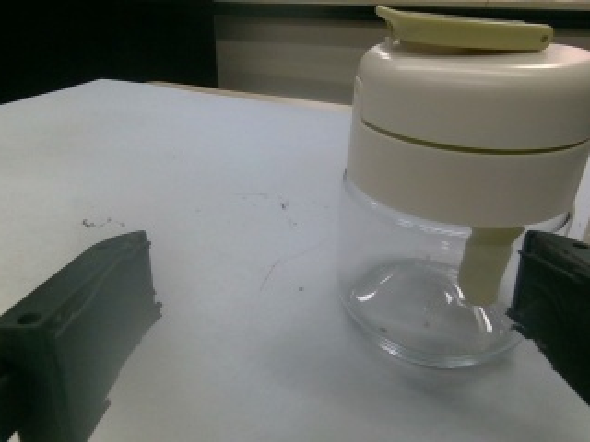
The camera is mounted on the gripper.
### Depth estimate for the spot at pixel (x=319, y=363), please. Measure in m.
That's 0.165 meters.

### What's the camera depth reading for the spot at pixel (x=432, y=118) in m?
I'd estimate 0.114 meters.

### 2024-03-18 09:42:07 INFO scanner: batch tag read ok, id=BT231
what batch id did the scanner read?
it read BT231.

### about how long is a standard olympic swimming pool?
an olympic swimming pool is 50 metres long.

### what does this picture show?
it shows a see-through jar with a cream and green top on a white table, with dark gripper fingers on either side of the view.

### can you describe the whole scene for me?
a clear container with a cream top and an olive green flap sits on a white table with a few dark scuff marks. two dark gripper fingers reach in from the left and right edges. the background is a dark area on the left and a greyish wall or panel behind the table.

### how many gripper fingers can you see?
there are two gripper fingers in view.

